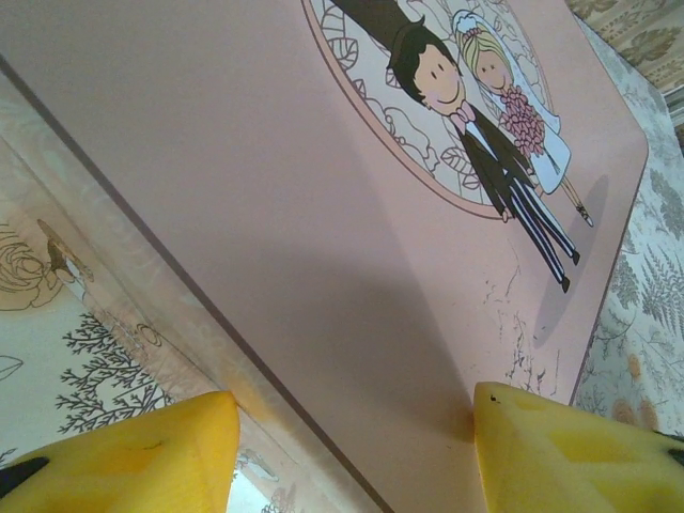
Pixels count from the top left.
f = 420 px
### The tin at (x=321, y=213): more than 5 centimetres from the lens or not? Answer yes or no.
Yes.

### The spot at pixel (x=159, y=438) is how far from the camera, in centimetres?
Roughly 7 centimetres.

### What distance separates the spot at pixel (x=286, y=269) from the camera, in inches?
Roughly 3 inches.

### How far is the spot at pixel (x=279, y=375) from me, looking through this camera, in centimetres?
Roughly 7 centimetres.

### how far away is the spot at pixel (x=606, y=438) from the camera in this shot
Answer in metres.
Roughly 0.07 metres.

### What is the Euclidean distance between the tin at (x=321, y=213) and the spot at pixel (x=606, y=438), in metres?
Roughly 0.06 metres.

